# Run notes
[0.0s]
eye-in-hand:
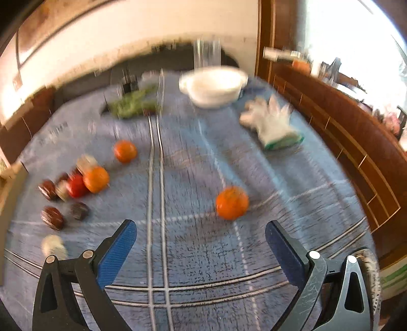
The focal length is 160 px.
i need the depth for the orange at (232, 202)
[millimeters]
135 millimeters.
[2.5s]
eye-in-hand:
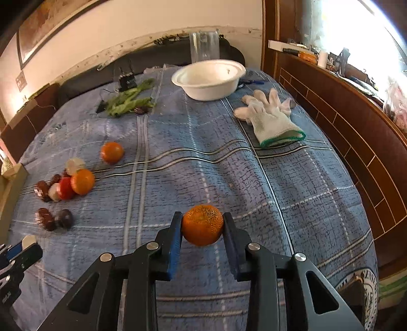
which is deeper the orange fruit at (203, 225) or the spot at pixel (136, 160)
The spot at pixel (136, 160).
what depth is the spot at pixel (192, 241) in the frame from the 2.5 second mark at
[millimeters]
102 millimeters.
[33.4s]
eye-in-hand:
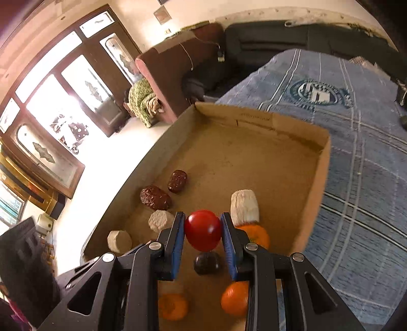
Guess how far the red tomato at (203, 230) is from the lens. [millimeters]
102 millimeters.
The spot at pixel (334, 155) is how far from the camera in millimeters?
143 millimeters.
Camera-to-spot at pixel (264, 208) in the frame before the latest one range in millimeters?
123 millimeters.
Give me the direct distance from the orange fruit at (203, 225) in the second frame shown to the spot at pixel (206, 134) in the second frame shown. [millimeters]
147 millimeters.
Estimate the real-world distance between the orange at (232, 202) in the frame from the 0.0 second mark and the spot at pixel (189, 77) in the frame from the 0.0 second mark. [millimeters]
317 millimeters.
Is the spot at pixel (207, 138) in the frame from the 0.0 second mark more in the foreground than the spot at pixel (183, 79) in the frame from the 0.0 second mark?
Yes.
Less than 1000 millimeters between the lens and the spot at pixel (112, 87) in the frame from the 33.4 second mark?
No.
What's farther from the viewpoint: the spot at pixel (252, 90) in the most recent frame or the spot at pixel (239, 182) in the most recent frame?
The spot at pixel (252, 90) in the most recent frame.
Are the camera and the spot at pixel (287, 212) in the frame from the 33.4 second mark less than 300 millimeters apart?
Yes.
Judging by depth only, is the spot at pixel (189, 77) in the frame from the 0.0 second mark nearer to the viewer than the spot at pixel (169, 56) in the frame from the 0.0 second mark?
Yes.
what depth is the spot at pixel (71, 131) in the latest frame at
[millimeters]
2872 millimeters.
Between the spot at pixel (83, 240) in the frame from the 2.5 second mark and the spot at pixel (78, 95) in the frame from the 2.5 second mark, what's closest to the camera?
The spot at pixel (83, 240) in the frame from the 2.5 second mark.
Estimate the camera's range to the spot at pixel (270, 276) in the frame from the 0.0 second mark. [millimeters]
104 millimeters.
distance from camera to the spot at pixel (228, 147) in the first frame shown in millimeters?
213 millimeters.
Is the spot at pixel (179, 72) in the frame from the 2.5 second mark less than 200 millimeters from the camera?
No.
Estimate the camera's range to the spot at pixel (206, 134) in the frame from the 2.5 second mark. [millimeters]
216 millimeters.
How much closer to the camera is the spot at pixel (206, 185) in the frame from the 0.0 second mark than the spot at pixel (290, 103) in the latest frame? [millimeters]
43 millimeters.
